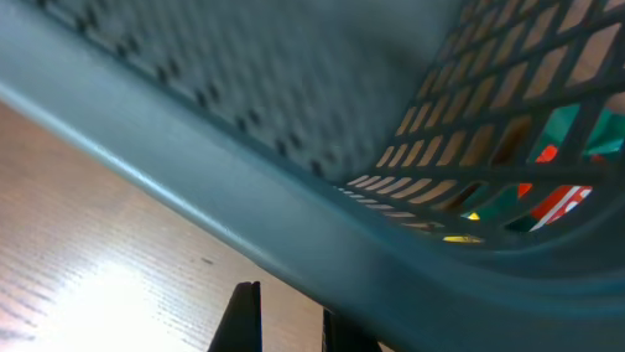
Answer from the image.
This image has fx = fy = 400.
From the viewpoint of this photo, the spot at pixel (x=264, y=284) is 339 mm away.
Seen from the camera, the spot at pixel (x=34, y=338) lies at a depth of 312 mm.
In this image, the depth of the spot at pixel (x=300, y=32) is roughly 309 mm.
